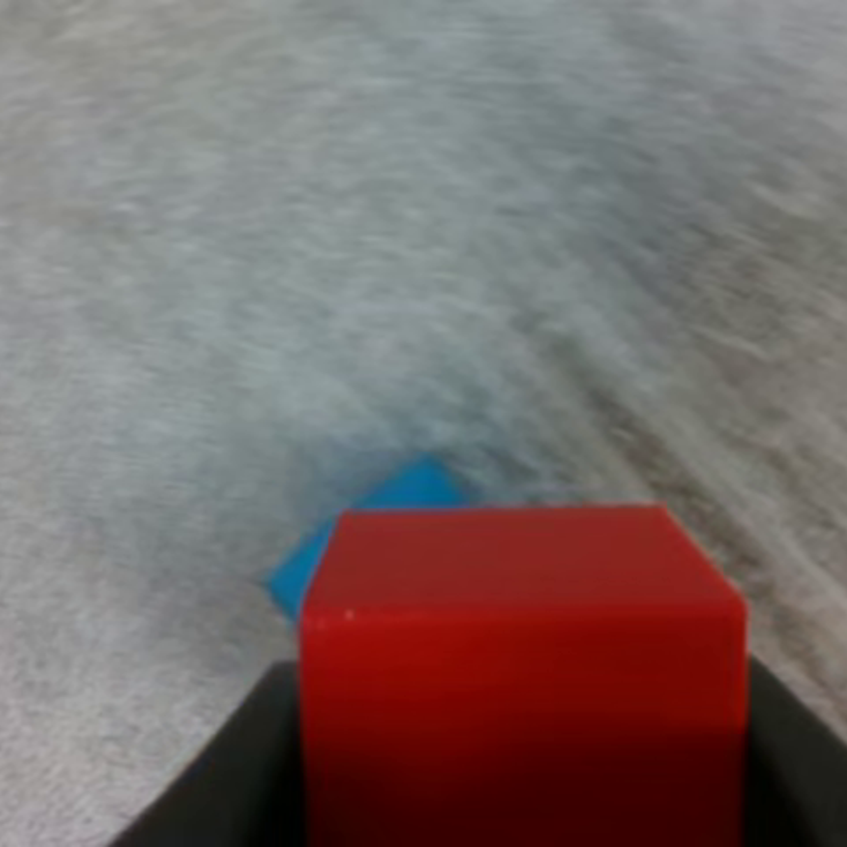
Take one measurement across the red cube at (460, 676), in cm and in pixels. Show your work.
Actual size ≈ 3.8 cm
Opposite edges: (302, 676), (745, 676)
Apparent size = 745 - 302 = 443 px
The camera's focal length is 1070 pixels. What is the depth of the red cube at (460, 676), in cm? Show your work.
Distance from the camera = focal length · actual size / apparent size = 1070 · 3.8 / 443 = 9.2 cm
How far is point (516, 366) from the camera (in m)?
0.236
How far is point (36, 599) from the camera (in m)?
0.240
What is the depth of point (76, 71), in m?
0.229
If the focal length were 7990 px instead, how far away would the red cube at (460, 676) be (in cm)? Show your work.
Distance from the camera = focal length · actual size / apparent size = 7990 · 3.8 / 443 = 68.5 cm
